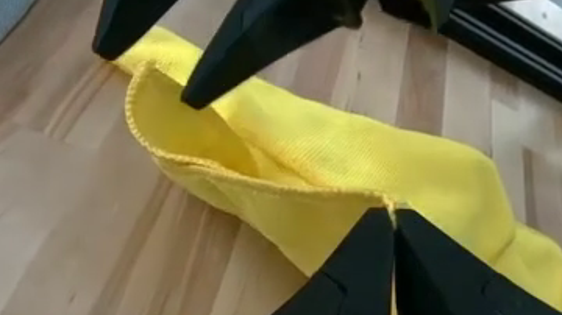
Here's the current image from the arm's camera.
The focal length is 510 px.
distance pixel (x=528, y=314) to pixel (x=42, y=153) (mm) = 267
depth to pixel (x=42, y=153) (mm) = 279
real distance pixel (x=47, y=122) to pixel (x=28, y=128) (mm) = 10
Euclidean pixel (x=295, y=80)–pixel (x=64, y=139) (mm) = 156
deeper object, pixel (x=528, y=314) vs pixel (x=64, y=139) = pixel (x=64, y=139)
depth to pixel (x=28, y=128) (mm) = 282
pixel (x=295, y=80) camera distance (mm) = 368
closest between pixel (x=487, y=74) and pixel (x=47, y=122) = pixel (x=47, y=122)
